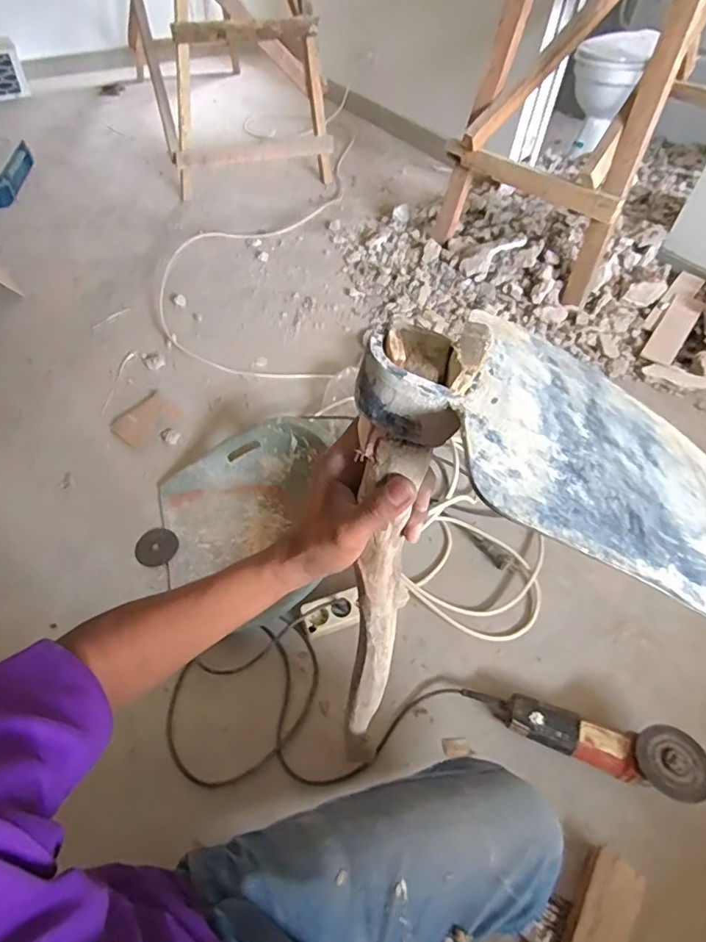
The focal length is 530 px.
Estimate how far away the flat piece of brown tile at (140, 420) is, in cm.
132.9
